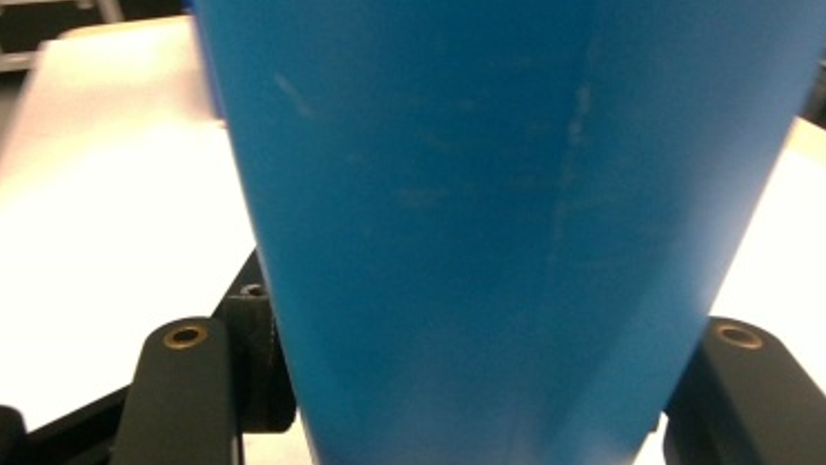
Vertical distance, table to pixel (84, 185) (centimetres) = 0.0
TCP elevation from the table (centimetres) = 9.7
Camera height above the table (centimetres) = 17.8
